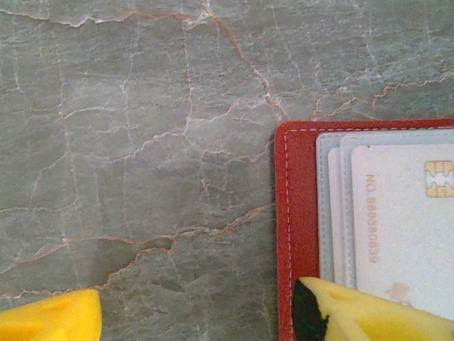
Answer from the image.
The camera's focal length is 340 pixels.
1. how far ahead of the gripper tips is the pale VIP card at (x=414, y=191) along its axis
28 millimeters
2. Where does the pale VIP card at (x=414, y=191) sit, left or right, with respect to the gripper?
right
